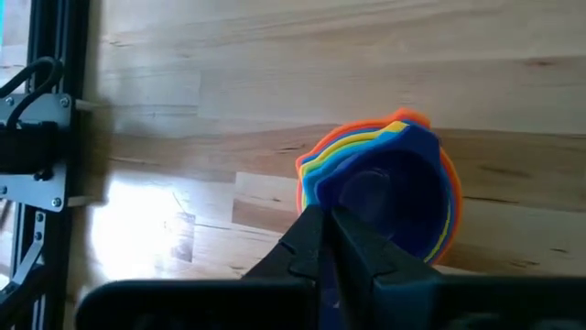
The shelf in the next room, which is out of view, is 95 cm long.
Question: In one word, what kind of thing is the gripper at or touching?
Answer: Cup

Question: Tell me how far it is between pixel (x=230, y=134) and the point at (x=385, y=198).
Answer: 16.6 centimeters.

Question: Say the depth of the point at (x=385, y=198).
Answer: 12.9 centimeters.

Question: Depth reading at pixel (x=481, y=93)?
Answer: 18.4 centimeters.

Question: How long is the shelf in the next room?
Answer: The shelf in the next room is 95 cm long.

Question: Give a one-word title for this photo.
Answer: Workspace

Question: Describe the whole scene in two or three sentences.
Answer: A stack of colorful nested cups or bowls sits on a light wooden surface, with a dark blue one on top and orange, yellow and lighter blue edges showing beneath it. Black gripper fingers reach in from the bottom of the view. On the left is a black metal frame with a grey bracket and a cable, next to a bright patch of glare on the wood.

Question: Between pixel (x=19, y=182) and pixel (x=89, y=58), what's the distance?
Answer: 16.2 centimeters.

